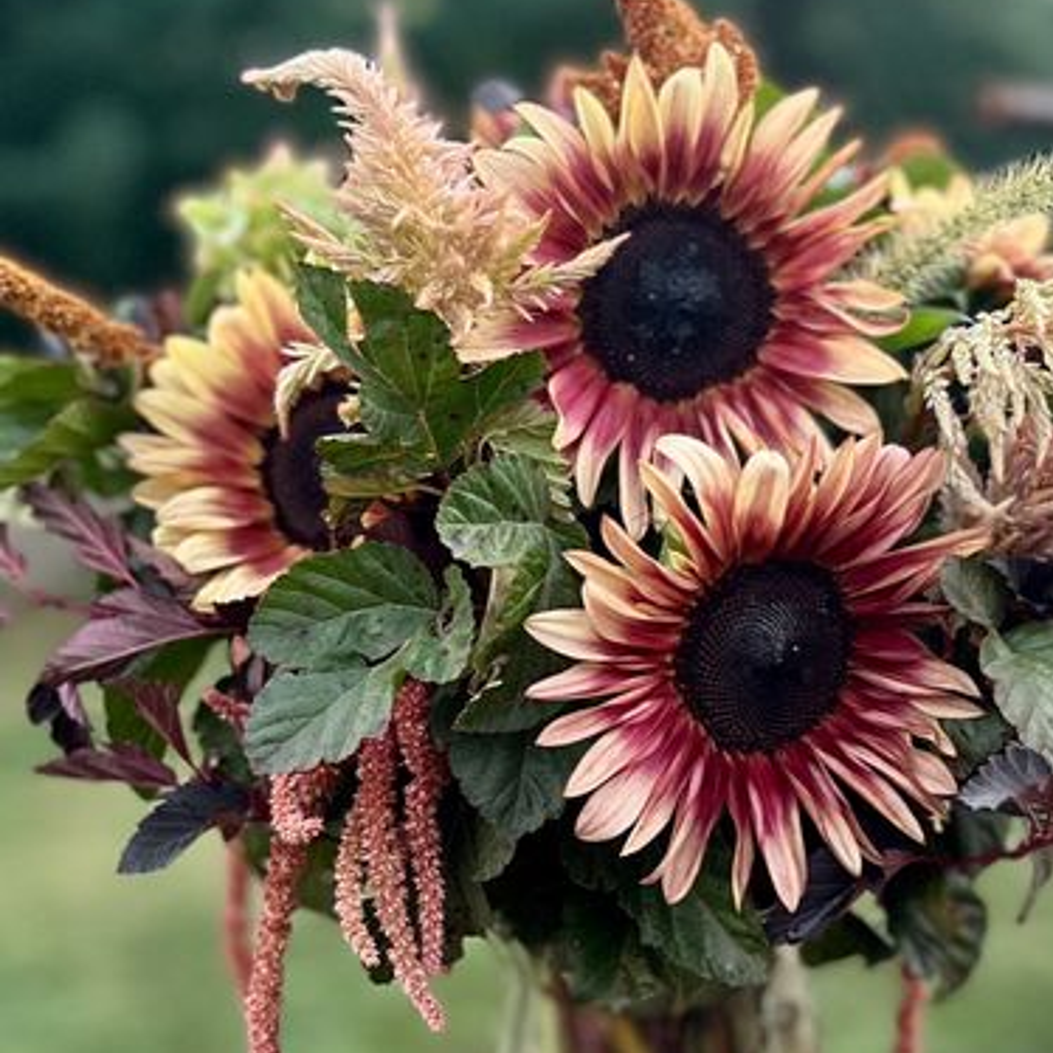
Can you measure the hanging amaranth tassel near column 268, row 1043 to the surface at column 249, row 437? Reply in plain English. -> Around 186 millimetres.
What is the distance between the camera and the celosia plume near column 418, row 204? Reply in plain English. -> About 763 millimetres.
How far away from the viewer does the sunflower near column 694, row 274 sit? Reply in plain English. -> 828 millimetres, roughly.
Check if the surface at column 851, row 874 is closer to camera than the surface at column 722, row 1037. Reply YES or NO. -> YES.
